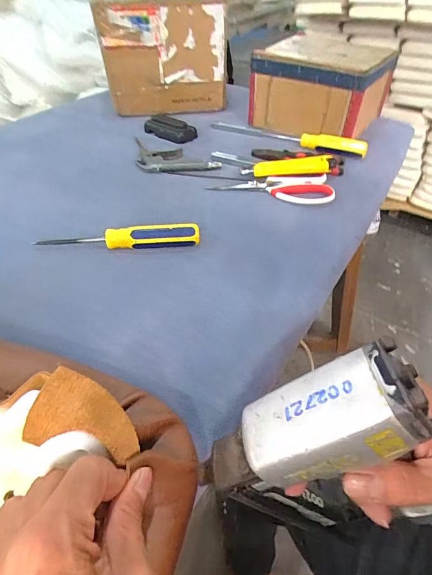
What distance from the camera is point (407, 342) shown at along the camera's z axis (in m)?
1.295

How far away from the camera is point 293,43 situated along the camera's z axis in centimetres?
68.9

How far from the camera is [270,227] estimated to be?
505 millimetres

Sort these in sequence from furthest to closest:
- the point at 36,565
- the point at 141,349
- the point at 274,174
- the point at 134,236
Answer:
the point at 274,174 > the point at 134,236 > the point at 141,349 > the point at 36,565

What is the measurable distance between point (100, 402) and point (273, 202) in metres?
0.409

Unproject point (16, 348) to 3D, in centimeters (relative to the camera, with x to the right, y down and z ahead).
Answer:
(-16.1, 4.9, 30.0)

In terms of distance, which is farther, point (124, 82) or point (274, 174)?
point (124, 82)

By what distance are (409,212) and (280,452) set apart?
1.876 m

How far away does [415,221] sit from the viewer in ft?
5.771

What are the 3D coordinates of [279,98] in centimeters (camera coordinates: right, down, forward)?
(11.6, -34.7, 67.4)

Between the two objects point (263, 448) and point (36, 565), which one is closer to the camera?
point (36, 565)

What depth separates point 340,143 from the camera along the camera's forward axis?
25.22 inches

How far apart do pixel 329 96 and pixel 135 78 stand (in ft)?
1.275

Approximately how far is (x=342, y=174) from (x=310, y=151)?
93 mm

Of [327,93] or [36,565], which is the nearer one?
[36,565]

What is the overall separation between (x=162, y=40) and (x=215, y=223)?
0.455 m

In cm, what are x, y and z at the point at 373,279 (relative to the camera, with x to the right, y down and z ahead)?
(65.4, -3.2, 153.0)

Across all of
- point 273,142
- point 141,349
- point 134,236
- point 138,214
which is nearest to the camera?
point 141,349

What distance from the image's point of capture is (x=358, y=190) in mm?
585

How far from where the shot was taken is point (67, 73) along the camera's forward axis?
1.297 m

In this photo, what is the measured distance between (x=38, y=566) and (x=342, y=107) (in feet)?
2.293

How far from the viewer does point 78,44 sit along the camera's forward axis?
1206mm

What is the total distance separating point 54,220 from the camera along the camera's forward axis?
0.506 m
